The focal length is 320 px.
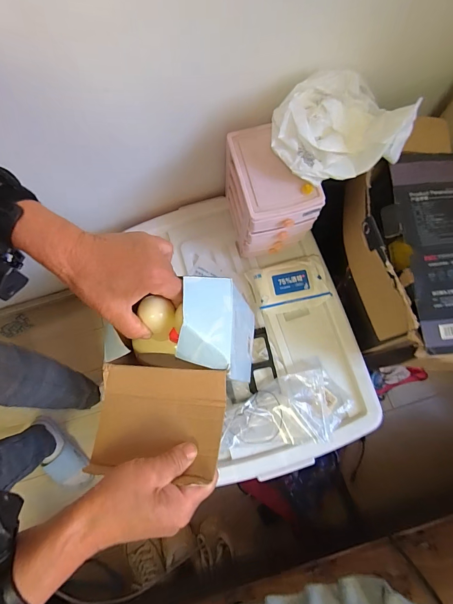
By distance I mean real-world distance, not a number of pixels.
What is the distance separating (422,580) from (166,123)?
0.846m

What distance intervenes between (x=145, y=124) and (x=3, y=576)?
62.0 cm

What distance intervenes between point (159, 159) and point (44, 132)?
0.197 metres

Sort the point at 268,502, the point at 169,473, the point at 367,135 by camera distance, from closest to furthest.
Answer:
the point at 169,473 → the point at 367,135 → the point at 268,502

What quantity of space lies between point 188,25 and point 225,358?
1.570ft

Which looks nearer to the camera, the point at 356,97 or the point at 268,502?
the point at 356,97

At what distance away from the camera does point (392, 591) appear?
1.397 feet

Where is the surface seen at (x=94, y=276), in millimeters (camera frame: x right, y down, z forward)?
(-120, -23, 294)

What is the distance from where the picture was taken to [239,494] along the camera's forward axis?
101.8 cm

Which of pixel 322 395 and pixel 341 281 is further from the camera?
pixel 341 281

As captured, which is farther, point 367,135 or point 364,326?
point 364,326

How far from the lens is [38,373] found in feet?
2.341

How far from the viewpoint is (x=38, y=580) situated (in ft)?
0.756

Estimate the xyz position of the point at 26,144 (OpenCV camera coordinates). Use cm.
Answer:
(-34.3, -27.0, 55.3)

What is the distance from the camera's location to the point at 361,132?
532 millimetres

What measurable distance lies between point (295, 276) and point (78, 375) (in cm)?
66.1

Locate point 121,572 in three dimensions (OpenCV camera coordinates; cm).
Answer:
(-30.5, 78.7, 93.9)

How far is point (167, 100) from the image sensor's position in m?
0.555

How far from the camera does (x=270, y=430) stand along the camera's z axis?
630mm

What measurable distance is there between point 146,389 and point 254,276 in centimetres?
42.0

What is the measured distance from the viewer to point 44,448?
0.902 metres

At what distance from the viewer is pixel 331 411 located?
0.650 metres

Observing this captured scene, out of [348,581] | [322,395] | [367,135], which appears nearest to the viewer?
[348,581]
